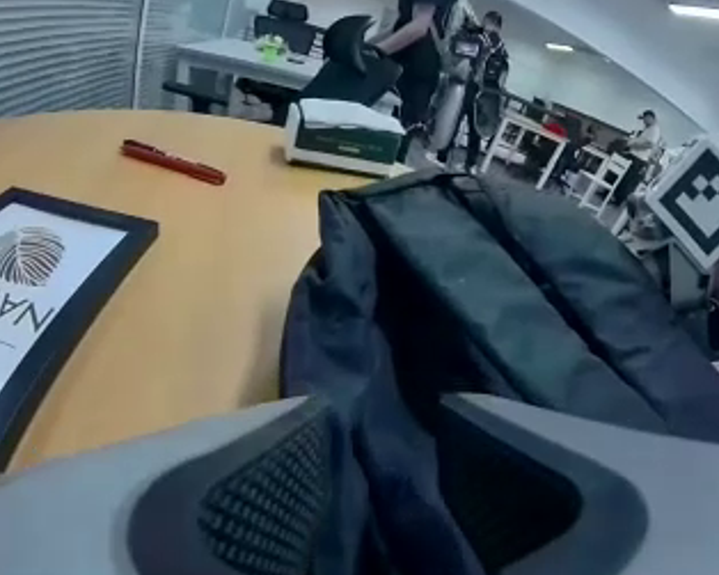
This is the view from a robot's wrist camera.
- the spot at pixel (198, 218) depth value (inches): 12.0
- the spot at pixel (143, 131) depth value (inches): 16.6
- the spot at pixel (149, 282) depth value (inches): 8.9
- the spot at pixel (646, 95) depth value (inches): 152.2
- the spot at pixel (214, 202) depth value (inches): 13.1
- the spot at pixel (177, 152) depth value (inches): 15.8
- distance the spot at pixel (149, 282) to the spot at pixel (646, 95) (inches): 258.8
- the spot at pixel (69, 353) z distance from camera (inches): 6.5
